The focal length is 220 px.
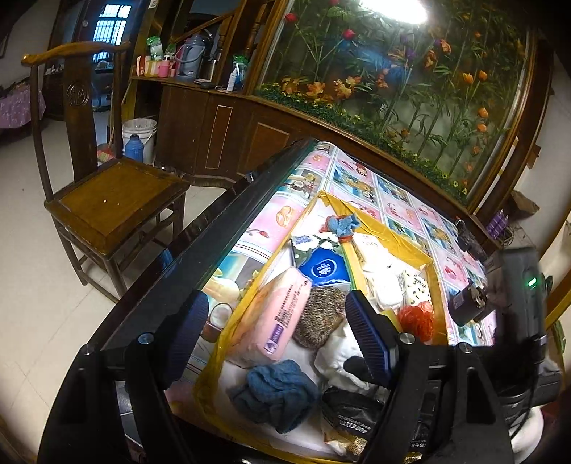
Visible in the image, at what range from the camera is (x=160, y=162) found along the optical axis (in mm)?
1476

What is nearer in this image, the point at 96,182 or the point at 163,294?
the point at 163,294

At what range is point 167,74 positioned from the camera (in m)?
1.146

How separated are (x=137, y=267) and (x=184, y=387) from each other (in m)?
0.893

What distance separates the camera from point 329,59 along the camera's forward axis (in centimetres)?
106.6

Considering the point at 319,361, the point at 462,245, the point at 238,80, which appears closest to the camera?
the point at 319,361

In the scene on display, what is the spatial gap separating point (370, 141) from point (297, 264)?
134.7 centimetres

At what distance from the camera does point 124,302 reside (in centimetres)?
16.0

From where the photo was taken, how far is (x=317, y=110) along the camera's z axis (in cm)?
126.3

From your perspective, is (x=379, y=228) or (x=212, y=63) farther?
(x=212, y=63)

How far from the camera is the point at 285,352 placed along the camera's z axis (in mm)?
171

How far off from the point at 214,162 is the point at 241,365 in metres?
1.569

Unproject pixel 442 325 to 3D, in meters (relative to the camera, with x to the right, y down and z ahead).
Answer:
(0.199, 0.116, 0.213)

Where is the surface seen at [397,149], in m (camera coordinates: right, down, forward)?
(0.746, -0.545, 1.277)

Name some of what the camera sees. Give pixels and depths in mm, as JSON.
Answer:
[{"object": "speckled pouch", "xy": [320, 315], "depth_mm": 165}, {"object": "wooden chair", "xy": [109, 199], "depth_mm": 545}, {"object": "blue cloth", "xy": [276, 393], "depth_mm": 113}, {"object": "pink pack", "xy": [274, 315], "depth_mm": 136}, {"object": "yellow-rimmed tray", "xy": [390, 235], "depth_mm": 329}]

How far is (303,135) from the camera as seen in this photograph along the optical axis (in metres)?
1.329

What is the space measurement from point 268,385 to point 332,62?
4.992 feet

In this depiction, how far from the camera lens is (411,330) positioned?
20.2cm
